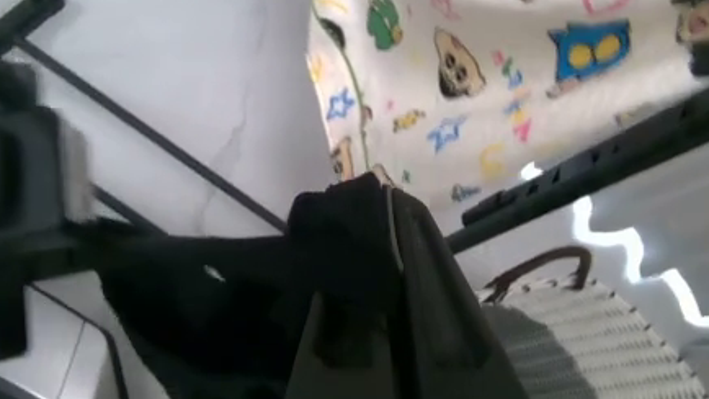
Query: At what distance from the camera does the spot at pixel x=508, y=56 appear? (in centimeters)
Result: 31.3 cm.
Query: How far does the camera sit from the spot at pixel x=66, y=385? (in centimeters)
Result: 54.9 cm.
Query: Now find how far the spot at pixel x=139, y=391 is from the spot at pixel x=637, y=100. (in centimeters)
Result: 80.0 cm.
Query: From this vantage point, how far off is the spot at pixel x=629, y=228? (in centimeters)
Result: 132.8 cm.
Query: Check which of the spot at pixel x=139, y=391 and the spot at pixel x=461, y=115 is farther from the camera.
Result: The spot at pixel x=139, y=391.
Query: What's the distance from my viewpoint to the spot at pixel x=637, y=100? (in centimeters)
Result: 25.6 cm.
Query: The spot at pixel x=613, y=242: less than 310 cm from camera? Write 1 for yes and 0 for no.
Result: 1
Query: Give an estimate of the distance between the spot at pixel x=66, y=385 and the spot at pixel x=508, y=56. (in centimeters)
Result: 54.3 cm.
